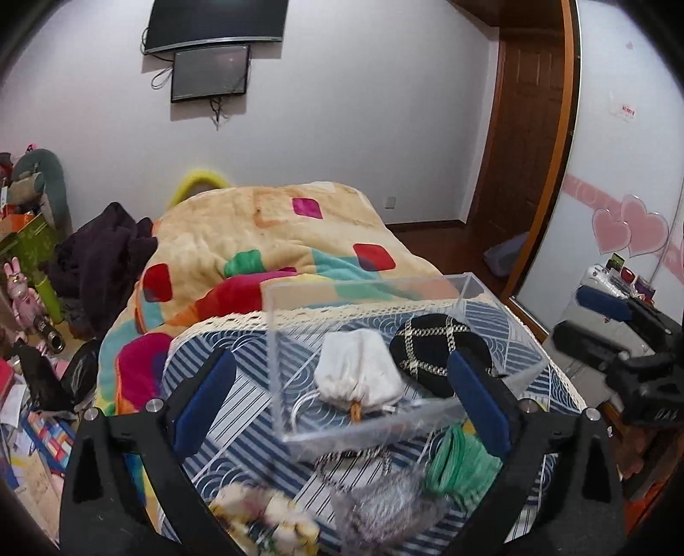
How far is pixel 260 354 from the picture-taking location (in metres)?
0.26

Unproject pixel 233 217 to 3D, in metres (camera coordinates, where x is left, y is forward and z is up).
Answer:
(0.283, 0.631, 0.155)

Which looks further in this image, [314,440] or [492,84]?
[492,84]

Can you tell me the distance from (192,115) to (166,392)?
133.8 cm

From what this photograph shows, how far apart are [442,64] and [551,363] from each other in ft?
6.45

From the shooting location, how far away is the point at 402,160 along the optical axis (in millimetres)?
1665

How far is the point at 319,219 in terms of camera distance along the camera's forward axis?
0.69 meters

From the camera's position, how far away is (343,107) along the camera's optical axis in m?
1.29

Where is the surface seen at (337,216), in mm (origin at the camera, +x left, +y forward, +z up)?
(15, 746, 173)

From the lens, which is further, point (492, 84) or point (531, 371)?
point (492, 84)

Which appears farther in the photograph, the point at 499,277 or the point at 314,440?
the point at 499,277

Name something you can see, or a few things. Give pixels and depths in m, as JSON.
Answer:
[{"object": "white cloth pouch", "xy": [361, 370], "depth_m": 0.219}]

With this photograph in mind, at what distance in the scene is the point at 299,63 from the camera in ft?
3.42

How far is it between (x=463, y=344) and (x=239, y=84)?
4.482 feet

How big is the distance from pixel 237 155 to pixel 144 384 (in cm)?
124.7

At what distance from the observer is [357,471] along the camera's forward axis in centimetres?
17.1

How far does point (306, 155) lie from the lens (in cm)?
139.2

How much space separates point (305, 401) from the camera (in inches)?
8.70
